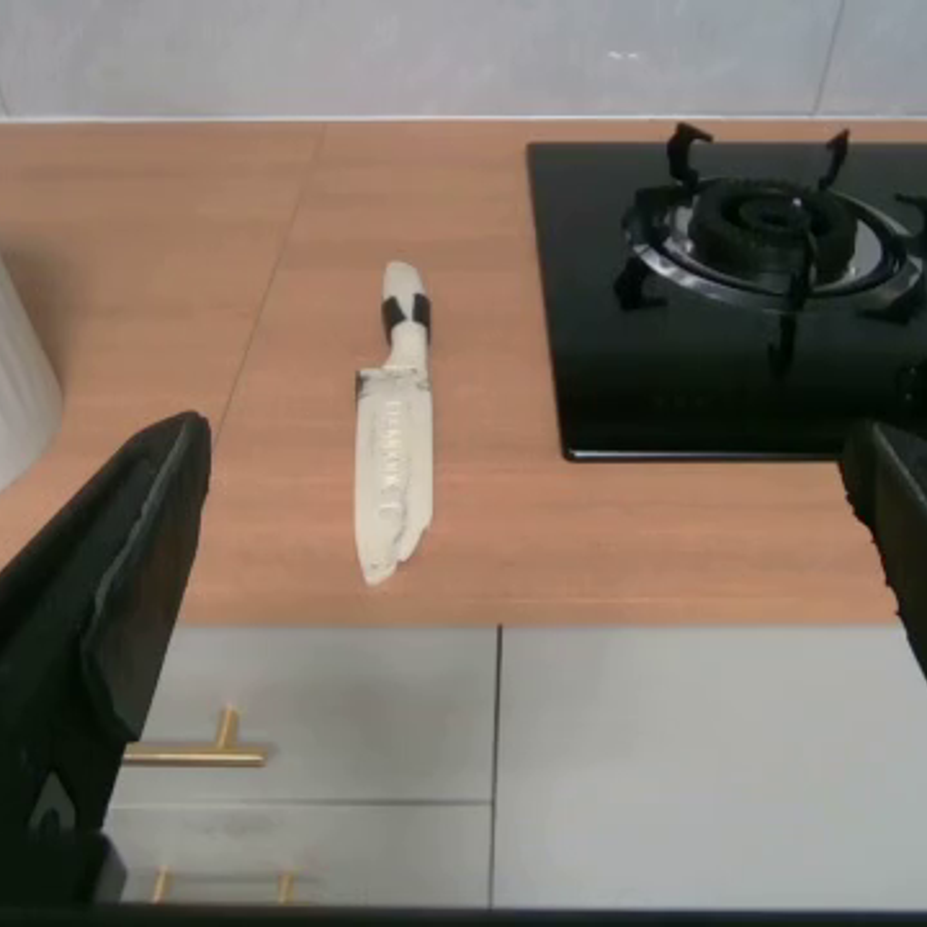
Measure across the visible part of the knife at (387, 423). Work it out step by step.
Physical size ≈ 4.2 cm
Edges: (356, 423), (431, 423)
Apparent size = 431 - 356 = 75 px
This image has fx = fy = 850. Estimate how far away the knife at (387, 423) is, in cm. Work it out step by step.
Distance = focal length × physical size / apparent size = 850 × 4.2 / 75 = 47.6 cm
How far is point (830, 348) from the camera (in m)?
0.540
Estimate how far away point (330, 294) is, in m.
0.590
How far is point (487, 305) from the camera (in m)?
0.581
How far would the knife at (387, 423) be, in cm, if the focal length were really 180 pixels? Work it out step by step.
Distance = focal length × physical size / apparent size = 180 × 4.2 / 75 = 10.1 cm
